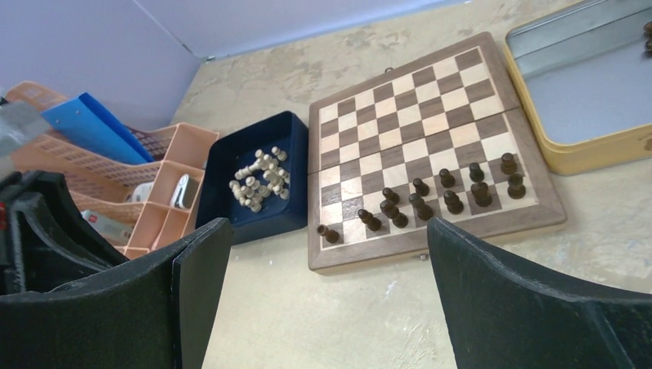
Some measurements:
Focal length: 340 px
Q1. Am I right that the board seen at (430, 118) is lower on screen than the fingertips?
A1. no

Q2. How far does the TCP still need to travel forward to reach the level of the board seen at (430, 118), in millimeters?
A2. about 262 millimeters

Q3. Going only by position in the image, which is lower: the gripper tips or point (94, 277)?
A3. point (94, 277)

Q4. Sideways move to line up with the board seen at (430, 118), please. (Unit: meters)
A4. 0.130 meters to the right

